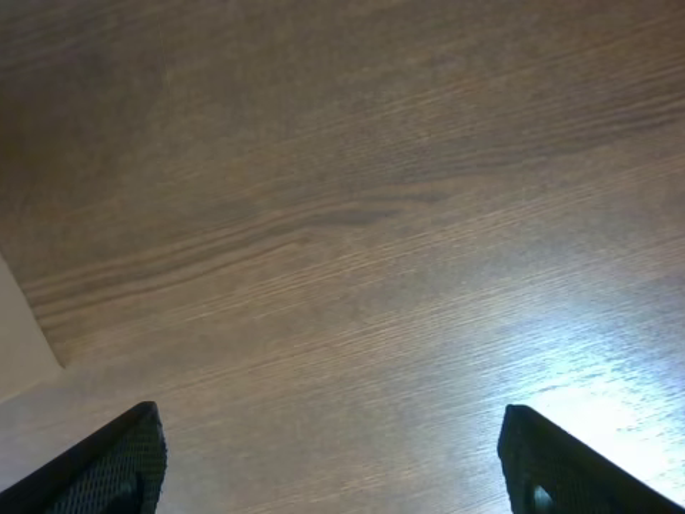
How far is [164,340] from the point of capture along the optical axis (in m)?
0.325

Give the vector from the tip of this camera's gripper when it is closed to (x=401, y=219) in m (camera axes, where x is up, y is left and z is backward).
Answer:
(0.061, -0.042, -0.225)

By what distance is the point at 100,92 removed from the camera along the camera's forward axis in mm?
314

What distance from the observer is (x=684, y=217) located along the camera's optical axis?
0.321m

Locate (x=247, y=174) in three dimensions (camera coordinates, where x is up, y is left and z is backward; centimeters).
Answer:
(5.6, 6.6, -31.8)

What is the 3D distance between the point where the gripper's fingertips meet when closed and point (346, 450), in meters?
0.258

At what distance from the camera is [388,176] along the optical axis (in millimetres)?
318

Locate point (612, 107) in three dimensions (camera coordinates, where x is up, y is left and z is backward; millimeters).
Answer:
(102, -184, -316)

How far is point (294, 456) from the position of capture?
1.085ft

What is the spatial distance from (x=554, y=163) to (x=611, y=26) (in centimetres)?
9.9

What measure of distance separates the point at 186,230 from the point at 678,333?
0.352 m

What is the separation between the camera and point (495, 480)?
33.3 cm

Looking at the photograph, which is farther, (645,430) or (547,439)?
(645,430)

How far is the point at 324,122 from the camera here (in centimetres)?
31.6

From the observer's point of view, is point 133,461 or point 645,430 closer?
point 133,461

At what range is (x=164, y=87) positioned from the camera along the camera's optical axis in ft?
1.030

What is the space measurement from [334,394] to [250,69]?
9.17 inches

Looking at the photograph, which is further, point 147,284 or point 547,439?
point 147,284

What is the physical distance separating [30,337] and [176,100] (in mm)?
191

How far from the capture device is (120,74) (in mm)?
313

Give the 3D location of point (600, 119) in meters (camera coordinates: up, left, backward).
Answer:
(0.094, -0.176, -0.317)

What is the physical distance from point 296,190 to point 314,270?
0.057 meters

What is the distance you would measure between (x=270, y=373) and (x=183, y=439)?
0.262 feet

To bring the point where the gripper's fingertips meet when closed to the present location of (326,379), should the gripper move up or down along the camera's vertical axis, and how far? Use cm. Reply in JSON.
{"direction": "down", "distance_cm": 5.2}

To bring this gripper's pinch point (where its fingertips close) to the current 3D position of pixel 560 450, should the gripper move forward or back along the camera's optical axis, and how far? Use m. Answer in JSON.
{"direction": "back", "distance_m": 0.022}
